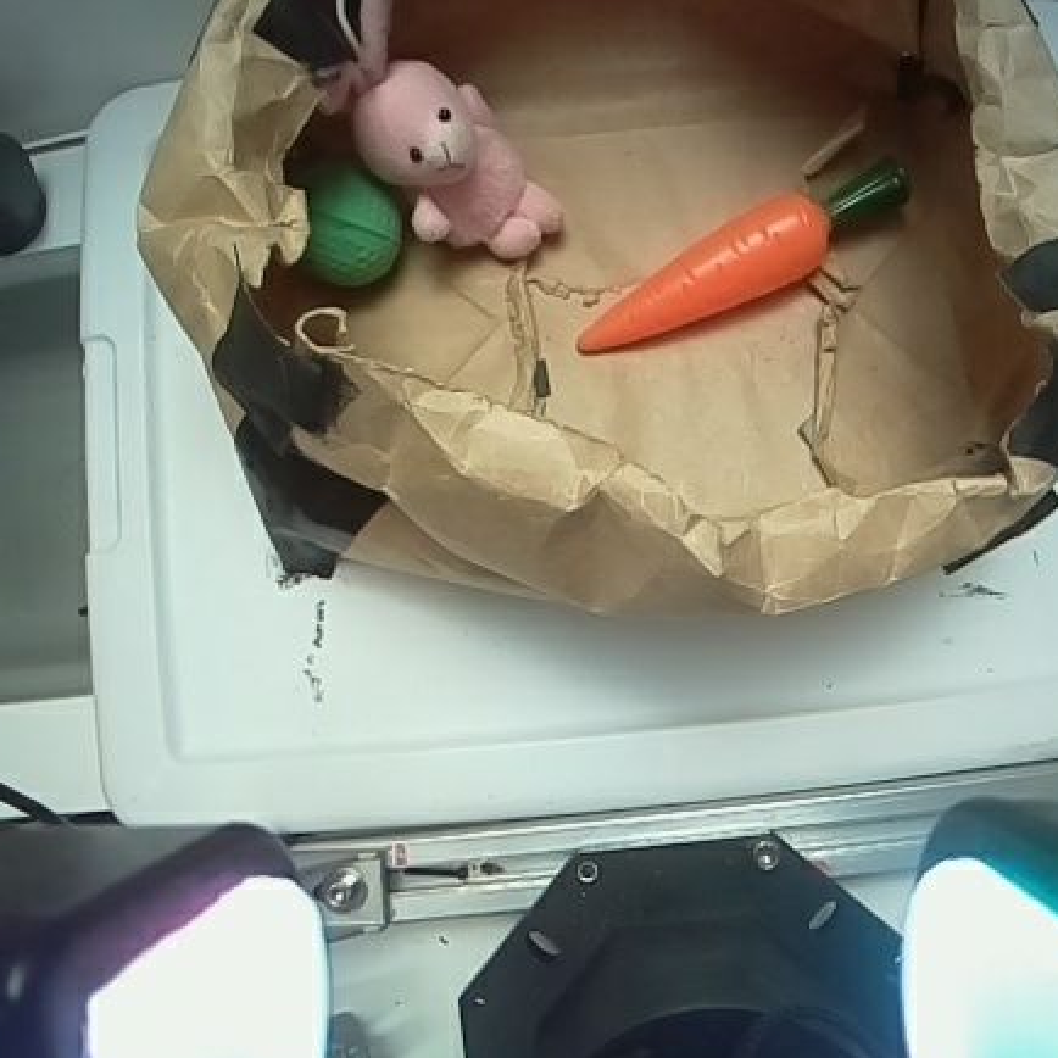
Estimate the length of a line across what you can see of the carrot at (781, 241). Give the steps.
True size ≈ 12.8 cm
Opposite edges: (578, 343), (905, 180)
Apparent size = √((905 - 578)² + (343 - 180)²) = 365 px
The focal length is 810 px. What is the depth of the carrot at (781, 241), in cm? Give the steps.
Depth = focal length · true size / apparent size = 810 · 12.8 / 365 = 28.4 cm
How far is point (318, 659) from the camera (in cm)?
28.7
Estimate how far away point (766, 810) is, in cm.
28.1
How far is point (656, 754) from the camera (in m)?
0.28
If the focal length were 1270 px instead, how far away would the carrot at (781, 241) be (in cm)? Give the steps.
Depth = focal length · true size / apparent size = 1270 · 12.8 / 365 = 44.5 cm
